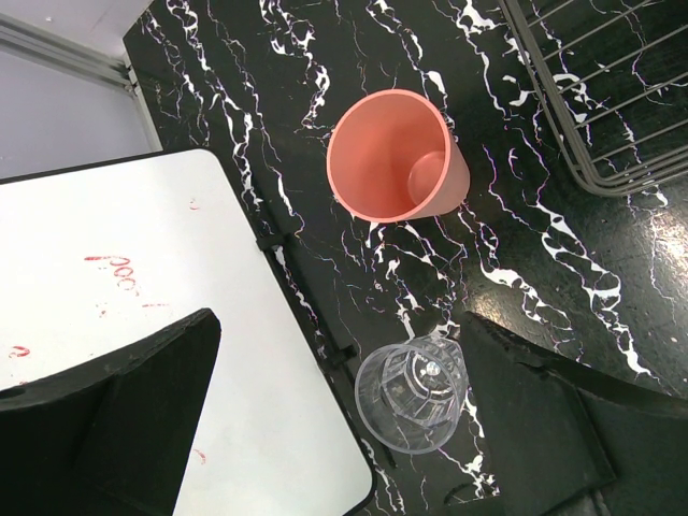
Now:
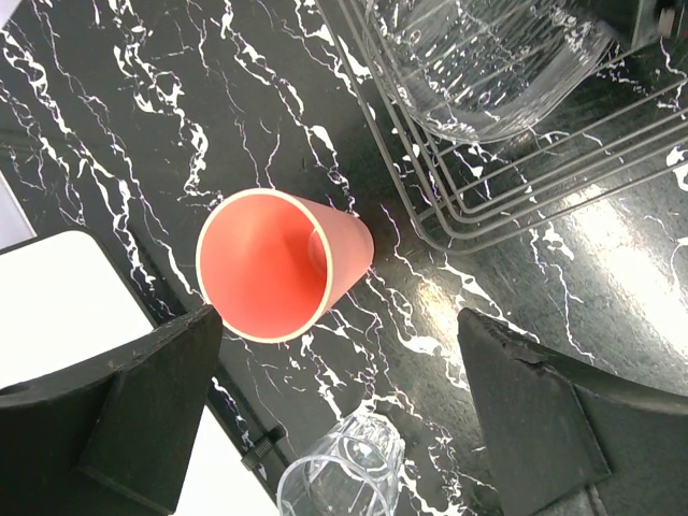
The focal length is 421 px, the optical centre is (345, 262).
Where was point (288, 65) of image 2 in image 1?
[414, 15]
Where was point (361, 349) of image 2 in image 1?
[443, 277]
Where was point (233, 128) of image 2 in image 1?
[355, 70]
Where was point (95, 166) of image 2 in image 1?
[226, 99]
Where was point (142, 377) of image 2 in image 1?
on the gripper
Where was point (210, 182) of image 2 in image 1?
[326, 117]
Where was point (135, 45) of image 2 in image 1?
out of view
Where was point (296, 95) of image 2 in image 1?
[417, 42]
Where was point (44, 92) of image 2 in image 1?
[193, 36]
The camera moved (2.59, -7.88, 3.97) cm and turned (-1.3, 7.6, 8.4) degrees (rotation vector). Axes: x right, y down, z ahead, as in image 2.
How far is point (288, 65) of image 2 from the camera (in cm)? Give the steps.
Match in image 1: (414, 15)
Lens distortion: small
With the camera's turn undone = (414, 15) rotated by (1.3, -7.6, -8.4) degrees = (321, 0)
Disparity in y = 0 - 65 = -65 px
Pixels from centre = 0 - 262 = -262 px
Depth = (focal length * move down - pixels from centre * move ahead) / disparity = (421 * (-7.88) - (-262) * 3.97) / (-65) = (-3317.48 - (-1040.14)) / (-65) = -2277.34 / (-65) = 35.0 cm
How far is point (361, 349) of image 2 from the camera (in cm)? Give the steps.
Match in image 1: (443, 277)
Lens distortion: small
With the camera's turn undone = (443, 277) rotated by (1.3, -7.6, -8.4) degrees = (386, 257)
Disparity in y = 257 - 349 = -92 px
Pixels from centre = 257 - 262 = -5 px
Depth = (focal length * move down - pixels from centre * move ahead) / disparity = (421 * (-7.88) - (-5) * 3.97) / (-92) = (-3317.48 - (-19.85)) / (-92) = -3297.63 / (-92) = 35.8 cm
